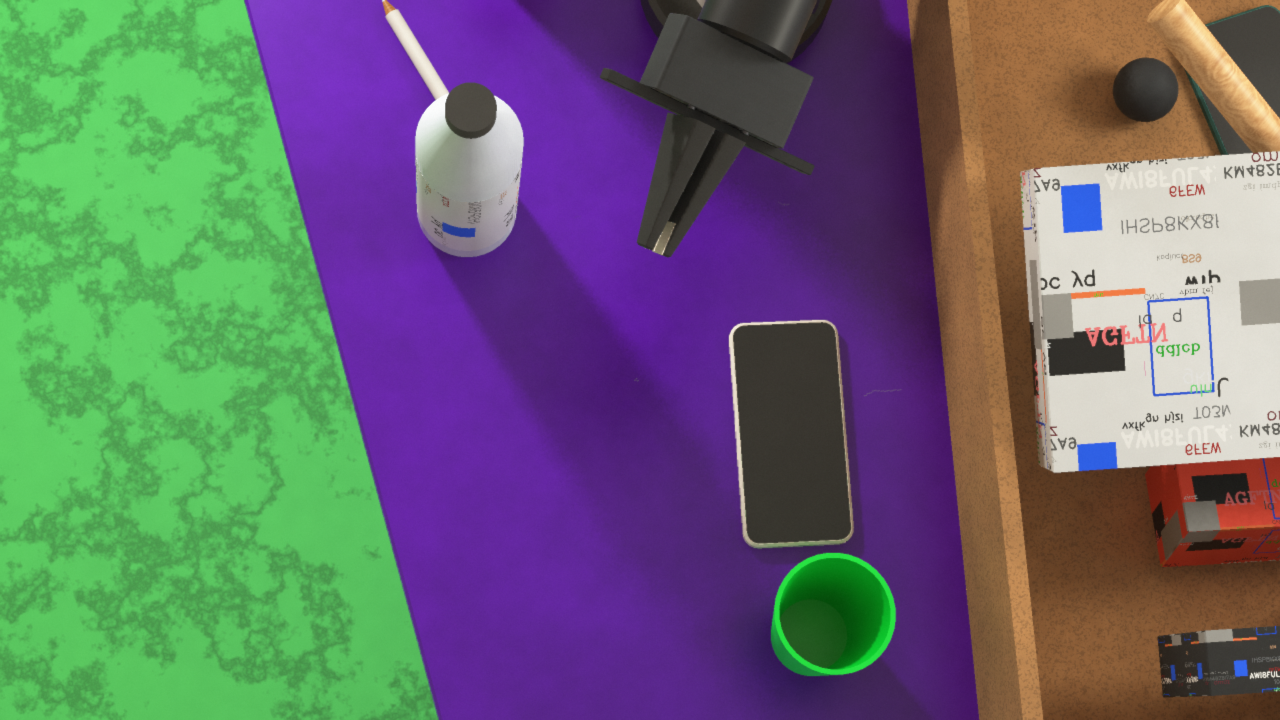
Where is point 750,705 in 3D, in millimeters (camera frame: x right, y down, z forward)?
(70, 217, 1632)

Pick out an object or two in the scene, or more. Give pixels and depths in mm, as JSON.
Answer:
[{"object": "phone", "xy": [790, 434], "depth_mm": 1666}, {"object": "cup", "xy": [832, 616], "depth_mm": 1645}]

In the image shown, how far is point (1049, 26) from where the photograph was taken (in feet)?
5.747

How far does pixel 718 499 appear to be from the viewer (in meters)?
1.661

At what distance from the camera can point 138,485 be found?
97.82 inches

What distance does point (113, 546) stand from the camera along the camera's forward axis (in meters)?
2.469

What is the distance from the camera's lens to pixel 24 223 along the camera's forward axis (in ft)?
8.320

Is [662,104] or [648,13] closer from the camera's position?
[662,104]

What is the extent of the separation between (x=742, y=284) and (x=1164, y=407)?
0.299m

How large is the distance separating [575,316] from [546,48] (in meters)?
0.185

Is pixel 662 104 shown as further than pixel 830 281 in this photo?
No

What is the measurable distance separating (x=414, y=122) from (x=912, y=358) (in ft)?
1.185

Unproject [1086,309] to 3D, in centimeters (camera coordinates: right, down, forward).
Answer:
(26.5, -3.0, 154.2)

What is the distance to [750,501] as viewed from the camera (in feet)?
5.427

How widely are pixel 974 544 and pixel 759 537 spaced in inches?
5.34

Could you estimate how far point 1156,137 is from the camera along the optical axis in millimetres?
1739

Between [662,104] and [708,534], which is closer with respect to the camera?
[662,104]

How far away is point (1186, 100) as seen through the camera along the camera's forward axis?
1.747 m
